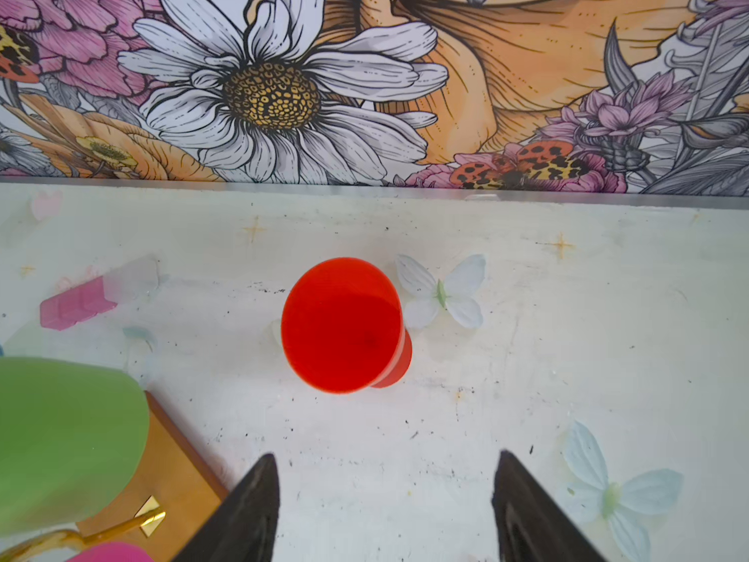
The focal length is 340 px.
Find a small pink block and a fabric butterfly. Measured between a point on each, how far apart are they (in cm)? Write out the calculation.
Small pink block: pixel (76, 305), depth ≈ 41.2 cm
Fabric butterfly: pixel (437, 294), depth ≈ 38.4 cm
Offset in the image plane ≈ 43.8 cm
Depth offset = 41.2 - 38.4 = 2.8 cm
Total distance = √(offset in the image plane² + depth offset²) = √(43.8² + 2.8²) = 43.9 cm
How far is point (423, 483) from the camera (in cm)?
33.5
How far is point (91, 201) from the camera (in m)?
0.48
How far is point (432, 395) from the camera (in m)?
0.36
